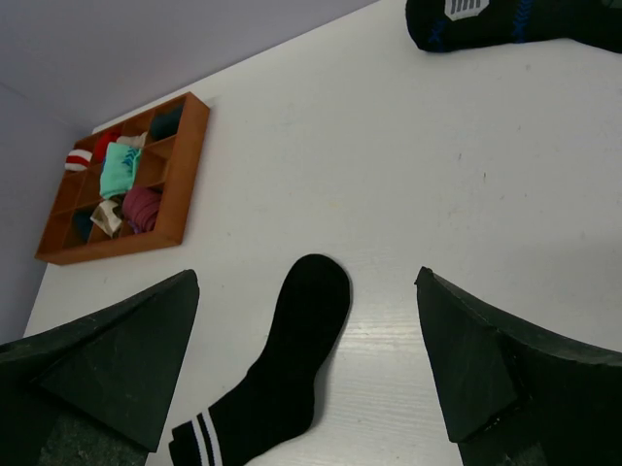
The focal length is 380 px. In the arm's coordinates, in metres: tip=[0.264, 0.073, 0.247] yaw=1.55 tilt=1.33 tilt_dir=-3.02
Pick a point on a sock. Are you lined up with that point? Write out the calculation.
Sock: at (266, 412)
Where the gripper would land if it went straight down: (451, 347)
Error right in the picture ≈ -0.197 m
Error up in the picture ≈ -0.055 m
Picture right, in the arm's axes = (cos(yaw), sin(yaw)) = (cos(1.55), sin(1.55)) = (0.021, 1.000)
Picture up, in the arm's axes = (-sin(yaw), cos(yaw)) = (-1.000, 0.021)
Move = error right · picture right + error up · picture up = -0.197 · (0.021, 1.000) + (-0.055) · (-1.000, 0.021) = (0.051, -0.198) m
Target = tip + move = (0.264, 0.073) + (0.051, -0.198) = (0.315, -0.125) m
Distance to move = √(0.051² + (-0.198)²) = 0.204 m
Lined up (within 0.02 m)? 0.204 ≥ 0.02, so no
